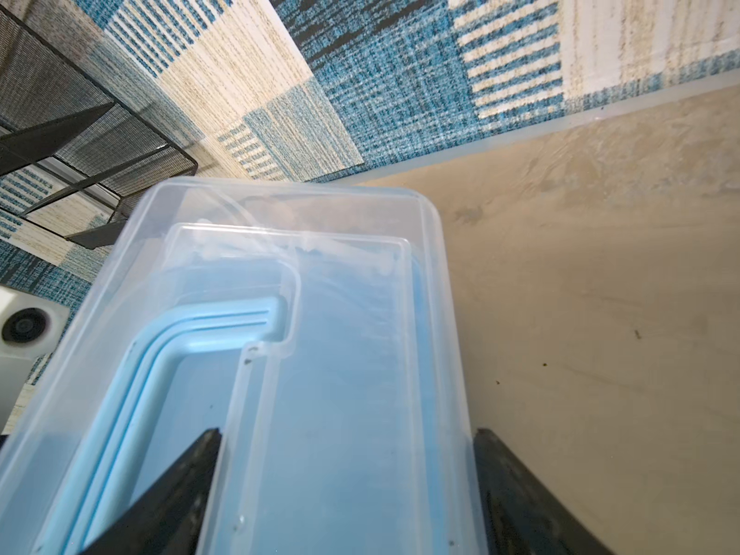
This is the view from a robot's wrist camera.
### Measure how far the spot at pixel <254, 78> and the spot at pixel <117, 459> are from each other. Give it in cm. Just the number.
37

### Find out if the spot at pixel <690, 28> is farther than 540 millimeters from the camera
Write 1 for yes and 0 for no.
0

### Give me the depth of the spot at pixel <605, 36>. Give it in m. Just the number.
0.24

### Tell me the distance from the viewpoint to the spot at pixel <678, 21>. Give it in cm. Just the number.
23

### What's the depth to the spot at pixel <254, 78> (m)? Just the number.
0.34

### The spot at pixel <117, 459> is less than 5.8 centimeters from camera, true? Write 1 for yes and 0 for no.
0

